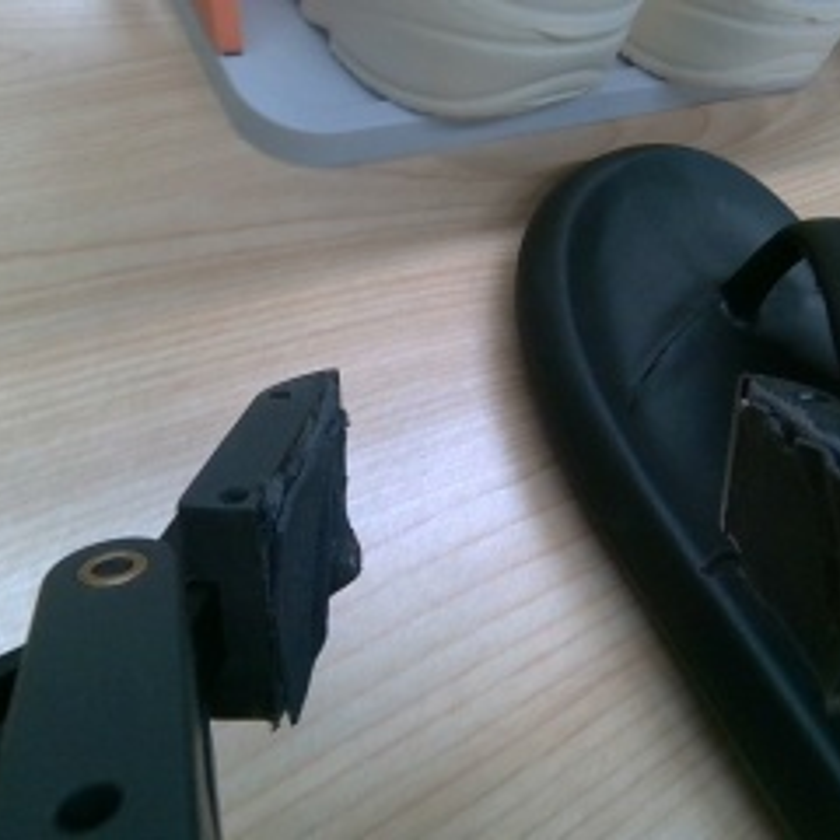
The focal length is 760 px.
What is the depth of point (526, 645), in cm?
16.4
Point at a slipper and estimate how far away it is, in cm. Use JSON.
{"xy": [691, 288], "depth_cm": 20.6}
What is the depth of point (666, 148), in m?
0.22
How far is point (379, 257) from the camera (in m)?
0.20
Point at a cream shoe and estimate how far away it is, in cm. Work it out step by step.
Pixel: (463, 61)
Endpoints: (337, 59), (614, 59)
Apparent size = 614 - 337 = 277 px
Real size ≈ 7.6 cm
Depth = focal length * real size / apparent size = 760 * 7.6 / 277 = 20.9 cm
